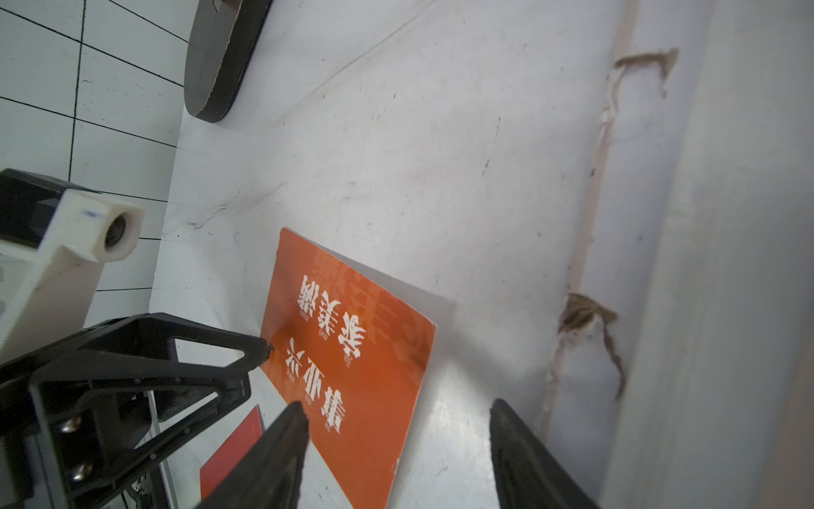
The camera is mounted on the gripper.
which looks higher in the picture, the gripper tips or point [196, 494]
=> the gripper tips
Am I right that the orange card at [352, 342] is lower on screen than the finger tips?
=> no
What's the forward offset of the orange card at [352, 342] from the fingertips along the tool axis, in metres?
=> 0.052 m
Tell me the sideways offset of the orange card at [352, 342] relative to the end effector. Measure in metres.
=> 0.024 m left
